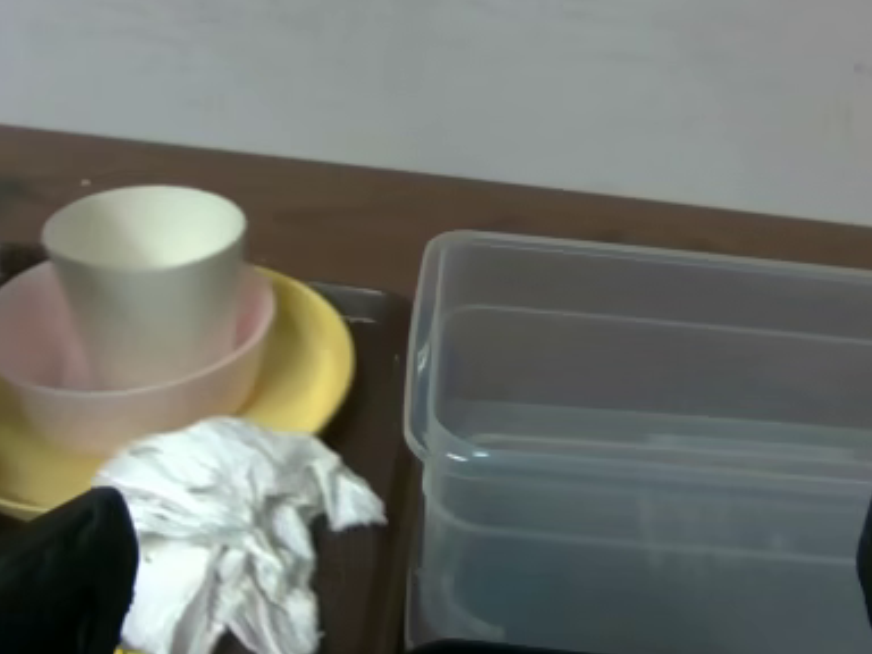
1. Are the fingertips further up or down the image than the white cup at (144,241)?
Down.
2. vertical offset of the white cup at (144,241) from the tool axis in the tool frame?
Down 4.5cm.
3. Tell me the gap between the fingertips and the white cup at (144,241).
27.2cm.
